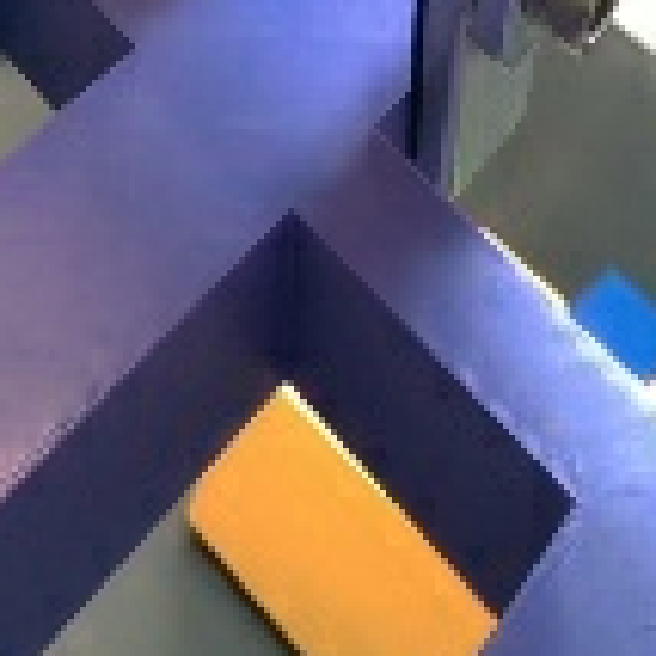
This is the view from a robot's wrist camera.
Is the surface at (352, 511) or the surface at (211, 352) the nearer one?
The surface at (211, 352) is nearer the lens.
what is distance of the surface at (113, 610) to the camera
The surface at (113, 610) sits about 27.3 cm away.
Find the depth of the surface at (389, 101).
12.7 cm.
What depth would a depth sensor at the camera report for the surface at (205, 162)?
Maybe 12.0 cm.
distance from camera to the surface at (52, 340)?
It's 10.8 cm away.
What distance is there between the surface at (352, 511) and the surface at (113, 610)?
Close to 7.1 cm.
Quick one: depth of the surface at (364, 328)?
I'd say 11.8 cm.
